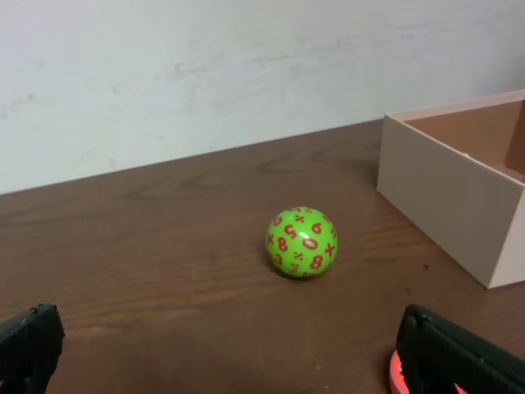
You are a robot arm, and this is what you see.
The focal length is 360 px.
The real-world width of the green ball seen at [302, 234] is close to 6.3 centimeters.
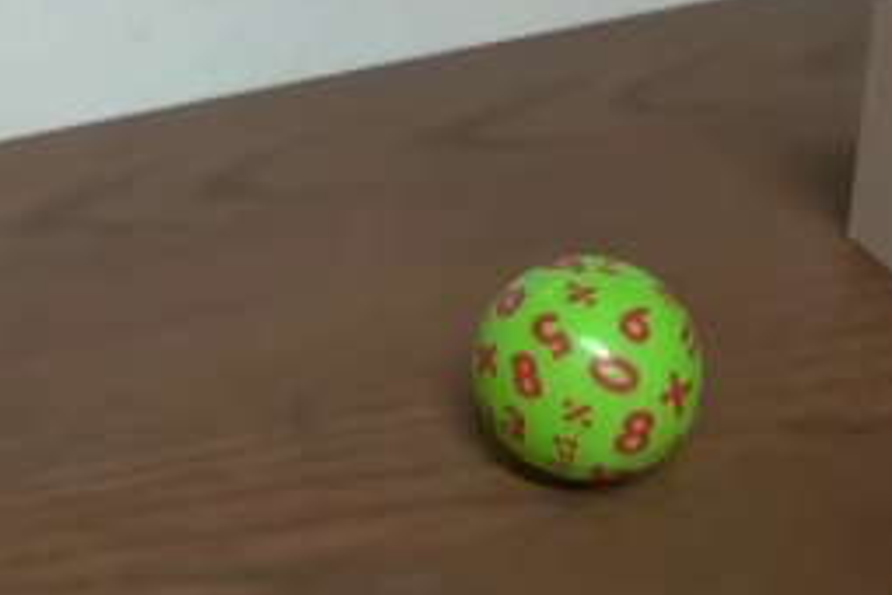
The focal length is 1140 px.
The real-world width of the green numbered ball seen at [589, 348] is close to 6.3 centimeters.
